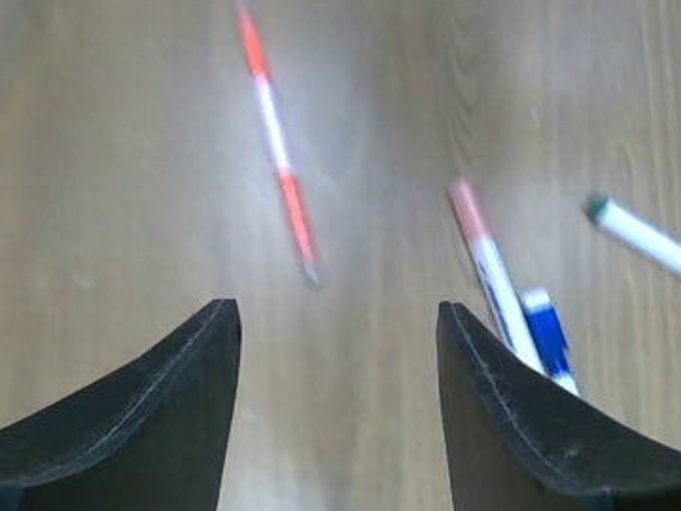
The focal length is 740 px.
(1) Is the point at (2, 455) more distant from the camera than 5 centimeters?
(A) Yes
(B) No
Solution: (A)
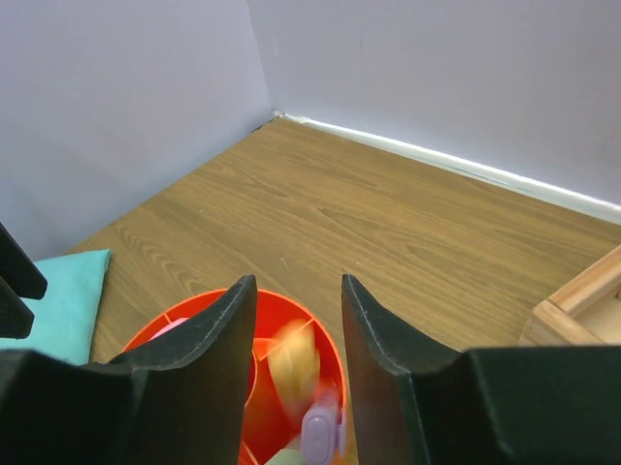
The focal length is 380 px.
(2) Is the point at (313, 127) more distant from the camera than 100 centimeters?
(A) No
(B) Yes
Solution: (A)
